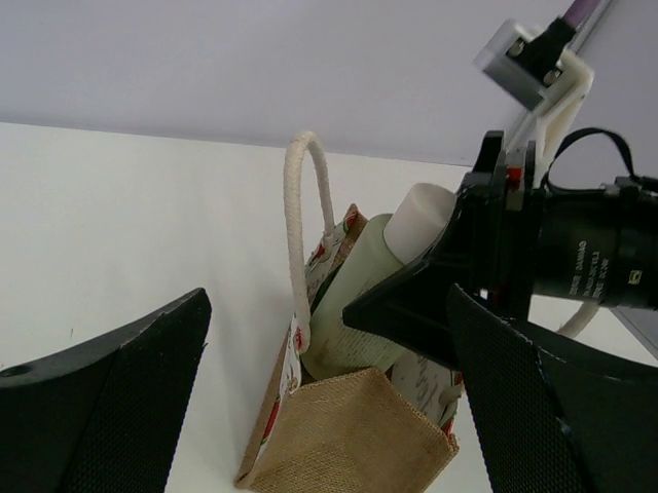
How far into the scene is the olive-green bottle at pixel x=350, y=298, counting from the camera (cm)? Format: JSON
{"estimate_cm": 25.9}

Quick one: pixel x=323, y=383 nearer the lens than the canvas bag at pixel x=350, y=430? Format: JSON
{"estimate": true}

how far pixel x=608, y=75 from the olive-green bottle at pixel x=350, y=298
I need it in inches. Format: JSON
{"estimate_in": 31.7}

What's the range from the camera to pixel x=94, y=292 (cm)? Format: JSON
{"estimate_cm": 40.5}

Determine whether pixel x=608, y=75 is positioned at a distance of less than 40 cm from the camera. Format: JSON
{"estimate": false}

